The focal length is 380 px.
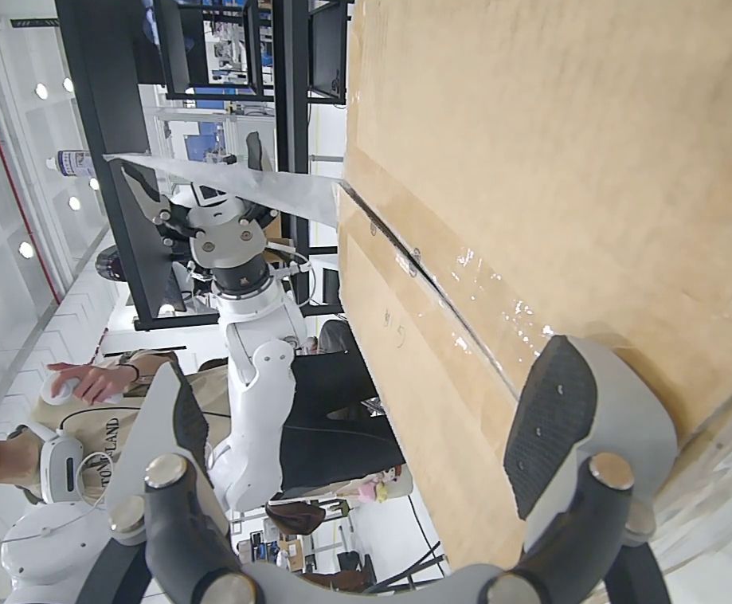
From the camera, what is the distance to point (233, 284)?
0.431 m

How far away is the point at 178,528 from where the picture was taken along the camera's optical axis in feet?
0.216

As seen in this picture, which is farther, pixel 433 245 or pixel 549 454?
pixel 433 245

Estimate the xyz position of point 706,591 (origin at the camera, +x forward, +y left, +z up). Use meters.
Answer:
(0.201, -0.207, -0.177)

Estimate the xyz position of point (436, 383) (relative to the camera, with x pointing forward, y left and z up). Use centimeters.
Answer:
(19.6, -3.5, -4.4)

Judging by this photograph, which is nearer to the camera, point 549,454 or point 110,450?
point 549,454

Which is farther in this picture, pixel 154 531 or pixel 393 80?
pixel 393 80

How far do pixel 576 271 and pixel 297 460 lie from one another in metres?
0.940

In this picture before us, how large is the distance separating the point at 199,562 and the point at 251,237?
1.223ft

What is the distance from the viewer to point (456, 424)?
179mm

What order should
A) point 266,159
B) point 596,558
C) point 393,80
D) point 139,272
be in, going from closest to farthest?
point 596,558 → point 393,80 → point 266,159 → point 139,272

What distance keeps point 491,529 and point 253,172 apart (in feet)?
1.128

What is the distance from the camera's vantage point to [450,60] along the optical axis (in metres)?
0.150

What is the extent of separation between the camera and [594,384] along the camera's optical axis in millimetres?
78

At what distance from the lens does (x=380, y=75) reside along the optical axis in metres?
0.227

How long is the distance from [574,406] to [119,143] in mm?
829

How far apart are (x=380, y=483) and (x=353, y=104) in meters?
1.316

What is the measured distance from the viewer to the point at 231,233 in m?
0.395

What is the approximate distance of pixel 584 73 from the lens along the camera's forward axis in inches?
3.53

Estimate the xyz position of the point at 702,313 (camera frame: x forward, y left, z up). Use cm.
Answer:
(6.8, -6.5, -0.2)

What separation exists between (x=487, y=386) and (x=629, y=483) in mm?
86

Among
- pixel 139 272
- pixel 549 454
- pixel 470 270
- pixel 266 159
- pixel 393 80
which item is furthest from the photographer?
pixel 139 272

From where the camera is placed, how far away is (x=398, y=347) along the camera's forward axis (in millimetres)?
245
